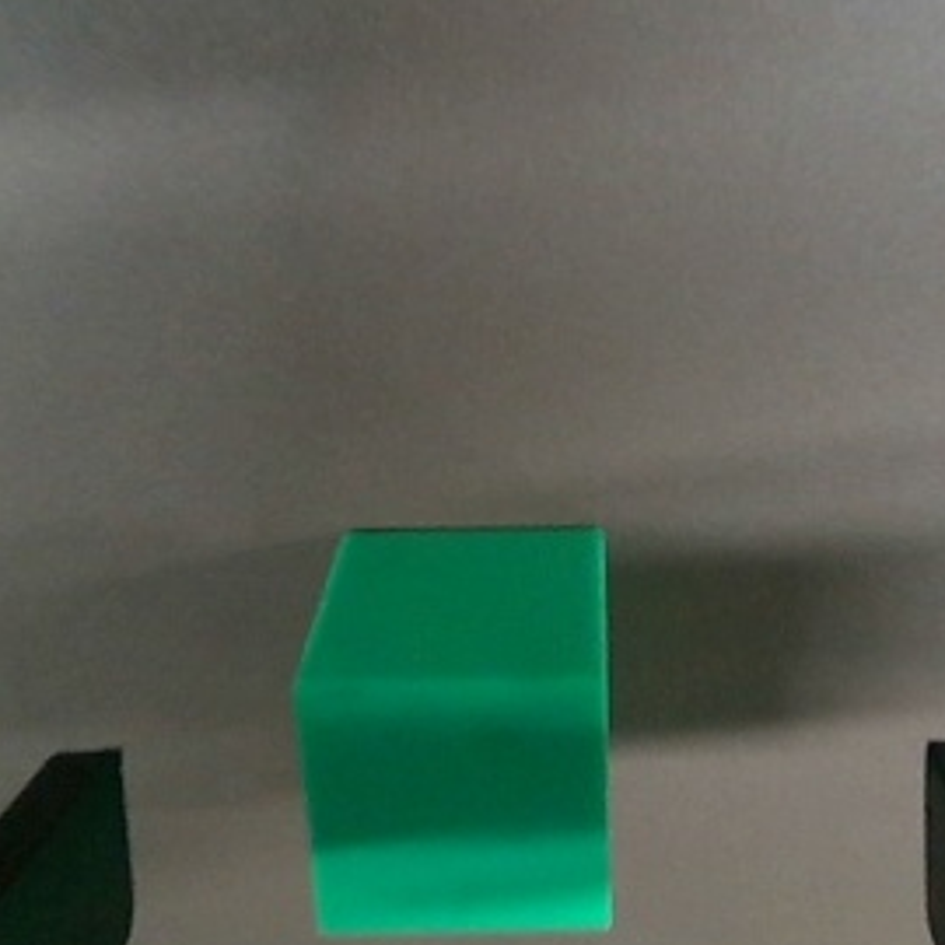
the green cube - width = 3.4 cm
